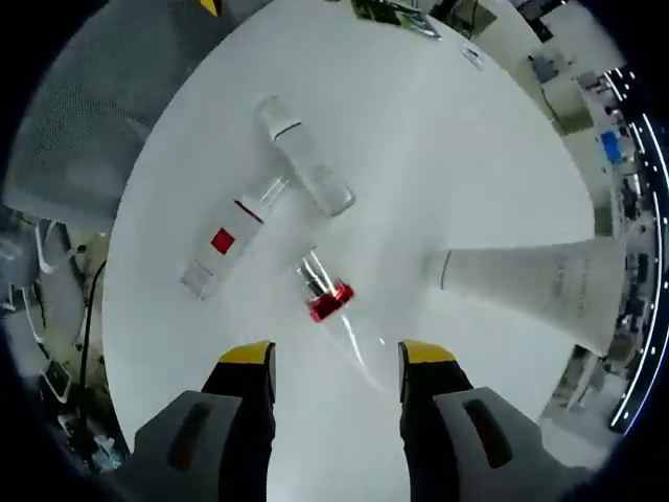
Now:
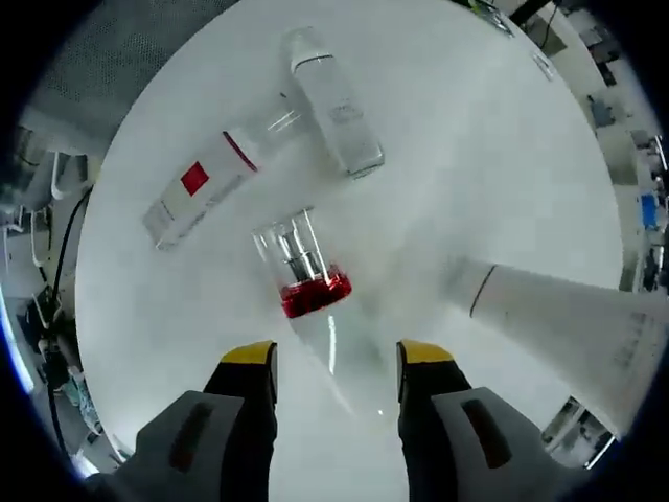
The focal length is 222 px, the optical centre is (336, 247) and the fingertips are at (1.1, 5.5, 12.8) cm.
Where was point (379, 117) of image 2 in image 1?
[344, 162]
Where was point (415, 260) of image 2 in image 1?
[395, 261]
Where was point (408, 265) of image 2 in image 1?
[390, 266]
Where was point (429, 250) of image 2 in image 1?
[402, 251]
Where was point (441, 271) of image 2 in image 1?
[418, 263]
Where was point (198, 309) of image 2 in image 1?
[242, 338]
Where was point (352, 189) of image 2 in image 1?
[337, 223]
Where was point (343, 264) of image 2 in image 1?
[344, 277]
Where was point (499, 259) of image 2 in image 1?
[460, 242]
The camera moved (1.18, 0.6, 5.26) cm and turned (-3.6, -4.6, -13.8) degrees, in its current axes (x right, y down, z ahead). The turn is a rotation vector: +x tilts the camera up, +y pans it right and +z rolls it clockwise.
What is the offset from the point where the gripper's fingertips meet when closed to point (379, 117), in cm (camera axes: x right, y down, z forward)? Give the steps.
Same point in image 1: (344, 162)
Lens distortion: too large to triangulate
Depth ≈ 13.3 cm
Right of the camera ≈ 3.0 cm
Down from the camera ≈ -9.0 cm
Offset = (right, down, depth) - fingertips = (3.0, -9.0, 13.3) - (1.1, 5.5, 12.8) = (1.9, -14.5, 0.5) cm
Between the fingers? no
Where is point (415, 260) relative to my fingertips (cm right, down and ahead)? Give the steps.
Same point in image 1: (395, 261)
Lens distortion: small
With the camera's turn undone = (395, 261) rotated by (3.6, 4.6, 13.8) degrees = (411, 263)
Shift in x = 411 - 415 = -4 px, too small to triangulate
Depth ≈ 14.4 cm
Right of the camera ≈ 5.4 cm
Down from the camera ≈ 0.9 cm
Offset = (right, down, depth) - fingertips = (5.4, 0.9, 14.4) - (1.1, 5.5, 12.8) = (4.3, -4.6, 1.6) cm
Between the fingers? no
